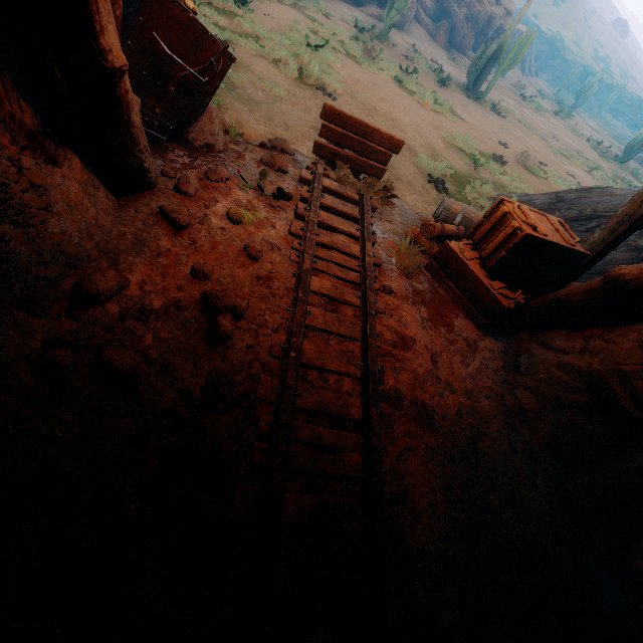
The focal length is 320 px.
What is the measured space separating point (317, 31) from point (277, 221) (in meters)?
12.4

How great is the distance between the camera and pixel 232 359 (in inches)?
96.5

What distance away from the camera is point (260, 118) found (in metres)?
5.99

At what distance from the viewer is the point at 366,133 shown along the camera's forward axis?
4.28 metres

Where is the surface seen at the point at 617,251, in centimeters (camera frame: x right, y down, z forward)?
(464, -109, 504)

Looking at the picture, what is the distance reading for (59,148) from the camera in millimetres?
2109

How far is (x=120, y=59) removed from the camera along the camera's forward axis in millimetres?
1900

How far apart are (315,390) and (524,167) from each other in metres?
13.4

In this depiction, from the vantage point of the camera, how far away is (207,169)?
3770mm

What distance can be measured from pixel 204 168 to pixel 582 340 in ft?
15.1

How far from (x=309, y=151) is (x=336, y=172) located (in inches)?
62.2

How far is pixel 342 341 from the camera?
3041mm

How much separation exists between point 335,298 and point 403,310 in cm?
86

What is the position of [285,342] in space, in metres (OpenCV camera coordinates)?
(-0.30, 0.17, 2.69)

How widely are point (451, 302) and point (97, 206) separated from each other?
12.2ft

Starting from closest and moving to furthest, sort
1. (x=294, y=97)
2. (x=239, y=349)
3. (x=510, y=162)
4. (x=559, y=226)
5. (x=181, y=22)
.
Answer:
(x=239, y=349)
(x=181, y=22)
(x=559, y=226)
(x=294, y=97)
(x=510, y=162)

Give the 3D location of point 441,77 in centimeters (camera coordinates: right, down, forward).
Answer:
(539, -1094, 1444)

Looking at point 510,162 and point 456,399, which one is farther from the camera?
point 510,162

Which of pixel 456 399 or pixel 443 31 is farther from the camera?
pixel 443 31

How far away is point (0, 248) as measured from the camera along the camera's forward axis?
5.96ft

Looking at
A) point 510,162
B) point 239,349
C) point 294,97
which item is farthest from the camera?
point 510,162

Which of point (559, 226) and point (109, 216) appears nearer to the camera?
point (109, 216)

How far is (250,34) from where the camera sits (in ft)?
28.5
